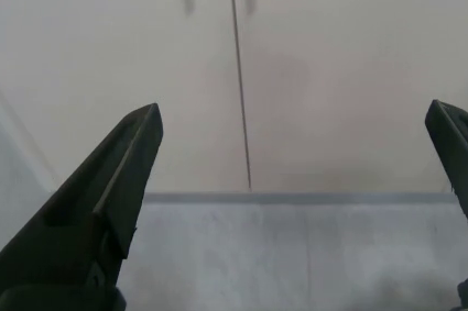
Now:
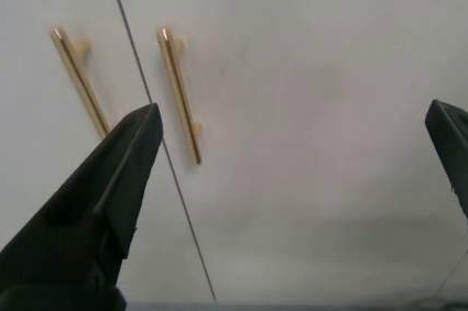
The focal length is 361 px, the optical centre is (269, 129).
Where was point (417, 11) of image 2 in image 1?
out of view
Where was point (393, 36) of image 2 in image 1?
out of view
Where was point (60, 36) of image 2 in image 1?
out of view
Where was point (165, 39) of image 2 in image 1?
out of view
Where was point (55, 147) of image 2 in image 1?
out of view
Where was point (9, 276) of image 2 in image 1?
on the gripper
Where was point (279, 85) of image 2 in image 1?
out of view
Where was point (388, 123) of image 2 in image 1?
out of view
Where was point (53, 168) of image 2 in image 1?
out of view
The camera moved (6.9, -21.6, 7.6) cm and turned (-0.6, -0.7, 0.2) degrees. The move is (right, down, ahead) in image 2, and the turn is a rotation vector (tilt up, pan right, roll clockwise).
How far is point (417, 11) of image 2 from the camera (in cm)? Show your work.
Match in image 1: out of view, so can't triangulate
Estimated depth ≈ 25.2 cm
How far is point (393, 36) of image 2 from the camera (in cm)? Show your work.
Match in image 1: out of view, so can't triangulate
Estimated depth ≈ 26.7 cm
